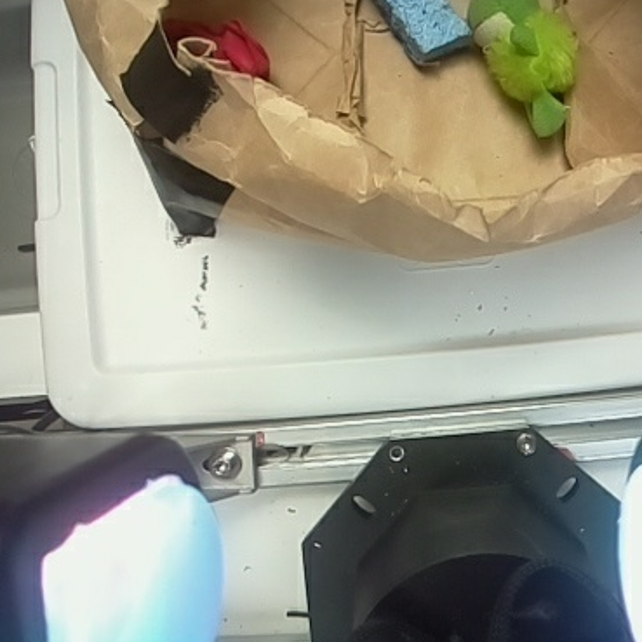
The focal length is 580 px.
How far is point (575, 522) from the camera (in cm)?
24.9
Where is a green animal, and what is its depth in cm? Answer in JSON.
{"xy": [529, 42], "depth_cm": 24.6}
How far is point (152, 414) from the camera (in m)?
0.280
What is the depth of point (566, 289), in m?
0.278
